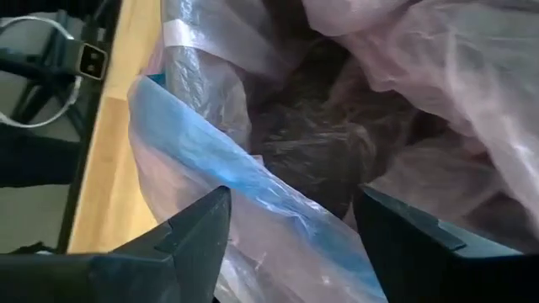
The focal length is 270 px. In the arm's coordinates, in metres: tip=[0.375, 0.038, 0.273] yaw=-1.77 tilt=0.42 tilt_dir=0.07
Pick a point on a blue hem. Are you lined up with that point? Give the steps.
Blue hem: pixel (245, 189)
Where the gripper would land: (295, 198)
Error right in the picture ~ -0.019 m
Error up in the picture ~ 0.004 m
Picture right, in the arm's axes = (cos(yaw), sin(yaw)) = (cos(-1.77), sin(-1.77)) = (-0.198, -0.980)
Picture up, in the arm's axes = (-sin(yaw), cos(yaw)) = (0.980, -0.198)
Move = error right * picture right + error up * picture up = -0.019 * (-0.198, -0.980) + 0.004 * (0.980, -0.198) = (0.008, 0.018) m
New position = tip + move = (0.375, 0.038) + (0.008, 0.018) = (0.383, 0.056) m
Distance to move = sqrt(0.008**2 + 0.018**2) = 0.01970 m
Lined up (within 0.02 m)? 0.01970 < 0.02, so yes
